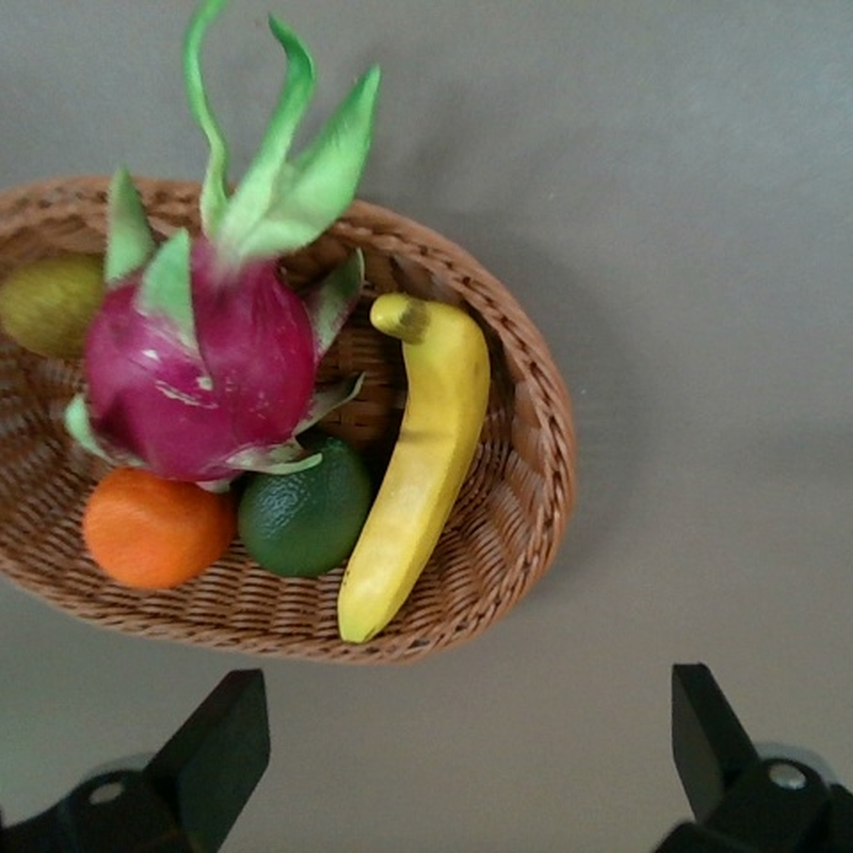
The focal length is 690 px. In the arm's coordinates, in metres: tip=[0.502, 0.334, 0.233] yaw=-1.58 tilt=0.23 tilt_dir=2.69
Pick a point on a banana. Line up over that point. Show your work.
Banana: at (443, 338)
Going straight down, the gripper lands at: (526, 431)
Error right in the image ≈ -0.035 m
Error up in the image ≈ 0.049 m
Image right, in the arm's axes = (cos(yaw), sin(yaw)) = (cos(-1.58), sin(-1.58)) = (-0.009, -1.000)
Image up, in the arm's axes = (-sin(yaw), cos(yaw)) = (1.000, -0.009)
Move = error right · image right + error up · image up = -0.035 · (-0.009, -1.000) + 0.049 · (1.000, -0.009) = (0.049, 0.035) m
Target = tip + move = (0.502, 0.334) + (0.049, 0.035) = (0.551, 0.369) m
Length of the move = √(0.049² + 0.035²) = 0.060 m
Lined up to begin with (within 0.02 m)? 0.060 ≥ 0.02, so no
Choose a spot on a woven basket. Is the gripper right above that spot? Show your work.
Woven basket: at (20, 480)
Going straight down, the gripper lands at: (526, 431)
Error right in the image ≈ -0.281 m
Error up in the image ≈ -0.035 m
Image right, in the arm's axes = (cos(yaw), sin(yaw)) = (cos(-1.58), sin(-1.58)) = (-0.009, -1.000)
Image up, in the arm's axes = (-sin(yaw), cos(yaw)) = (1.000, -0.009)
Move = error right · image right + error up · image up = -0.281 · (-0.009, -1.000) + (-0.035) · (1.000, -0.009) = (-0.032, 0.281) m
Target = tip + move = (0.502, 0.334) + (-0.032, 0.281) = (0.470, 0.615) m
Length of the move = √((-0.032)² + 0.281²) = 0.283 m
Lined up (within 0.02 m)? 0.283 ≥ 0.02, so no
